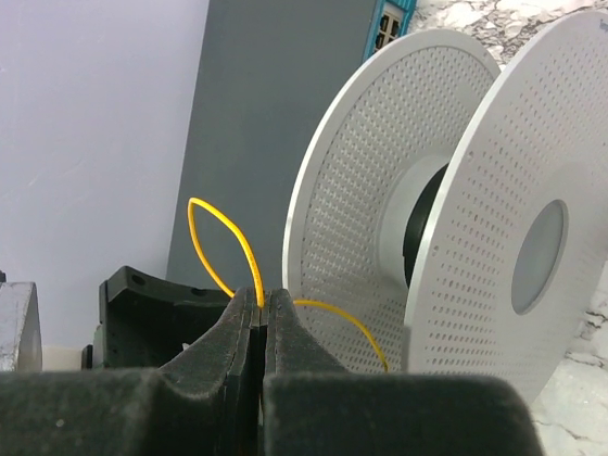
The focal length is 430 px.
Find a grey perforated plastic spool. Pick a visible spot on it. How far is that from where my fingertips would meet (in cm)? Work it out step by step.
Where the fingertips would meet: pixel (265, 299), depth ≈ 14.9 cm
Grey perforated plastic spool: pixel (404, 110), depth ≈ 19.8 cm
Ahead = object depth - fingertip depth = 19.8 - 14.9 = 4.9 cm
Right of the fingertips ≈ 6.3 cm
Down from the fingertips ≈ -8.2 cm
Total distance = sqrt(ahead^2 + right^2 + down^2) = sqrt(4.9^2 + 6.3^2 + (-8.2)^2) = 11.4 cm
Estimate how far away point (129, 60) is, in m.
0.594
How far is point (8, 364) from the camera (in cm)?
11.3
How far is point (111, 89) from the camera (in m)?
0.592
